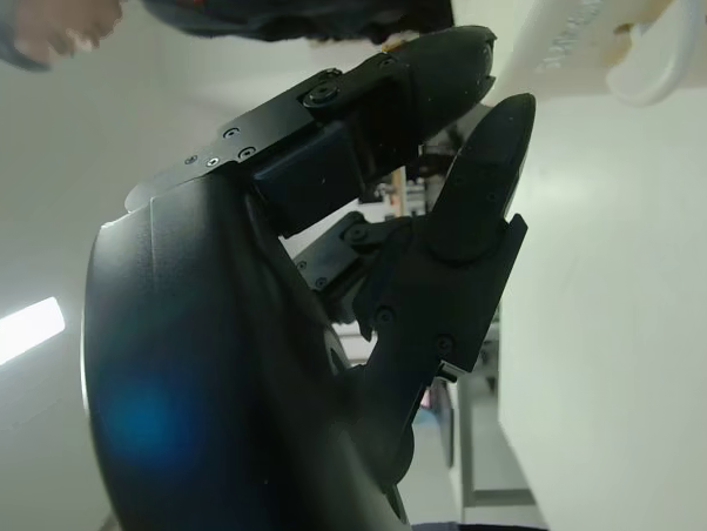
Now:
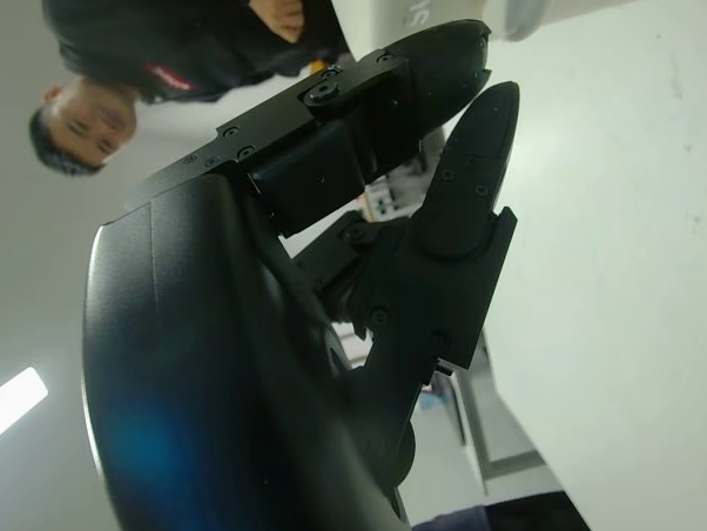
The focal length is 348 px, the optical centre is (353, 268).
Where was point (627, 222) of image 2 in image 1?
[677, 280]
